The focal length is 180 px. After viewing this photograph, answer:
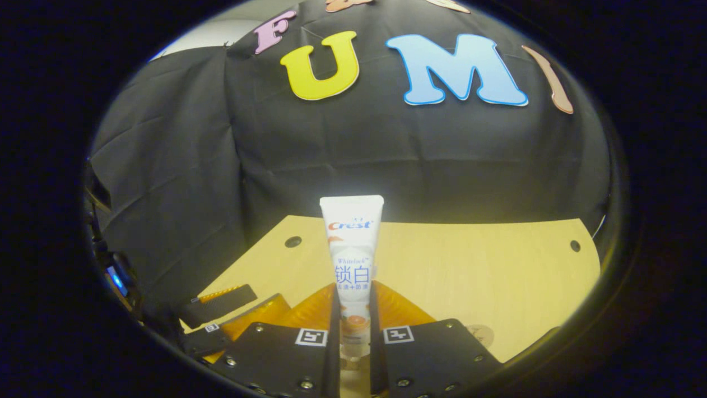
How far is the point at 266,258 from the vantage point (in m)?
0.442

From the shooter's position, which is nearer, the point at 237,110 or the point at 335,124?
the point at 335,124

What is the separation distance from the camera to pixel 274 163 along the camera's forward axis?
0.723 meters

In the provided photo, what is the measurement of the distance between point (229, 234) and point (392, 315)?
945 millimetres

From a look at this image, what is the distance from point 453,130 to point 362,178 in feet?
1.121

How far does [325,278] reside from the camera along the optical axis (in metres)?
0.355

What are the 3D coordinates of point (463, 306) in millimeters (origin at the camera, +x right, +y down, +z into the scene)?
(195, 214, 218)

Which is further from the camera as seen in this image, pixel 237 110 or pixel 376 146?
pixel 237 110

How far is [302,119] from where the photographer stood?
23.12 inches

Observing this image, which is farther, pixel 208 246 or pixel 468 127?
pixel 208 246

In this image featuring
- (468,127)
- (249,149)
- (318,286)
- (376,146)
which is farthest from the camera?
(249,149)

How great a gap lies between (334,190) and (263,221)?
1.780 feet

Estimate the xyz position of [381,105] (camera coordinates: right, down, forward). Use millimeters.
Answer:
(83, -318, 469)

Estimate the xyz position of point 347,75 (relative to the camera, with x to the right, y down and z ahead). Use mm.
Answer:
(-20, -452, 450)

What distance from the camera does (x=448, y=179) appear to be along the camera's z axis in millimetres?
476

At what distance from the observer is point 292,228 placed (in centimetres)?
58.7

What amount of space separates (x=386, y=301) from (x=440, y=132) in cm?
48.9

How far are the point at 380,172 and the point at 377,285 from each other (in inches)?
18.79

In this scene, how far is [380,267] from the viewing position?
1.202 ft

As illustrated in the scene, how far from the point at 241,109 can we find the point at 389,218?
90.2 centimetres

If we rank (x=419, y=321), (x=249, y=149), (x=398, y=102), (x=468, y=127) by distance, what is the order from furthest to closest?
(x=249, y=149)
(x=398, y=102)
(x=468, y=127)
(x=419, y=321)

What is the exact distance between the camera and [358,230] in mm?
104

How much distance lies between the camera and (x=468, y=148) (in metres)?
0.406
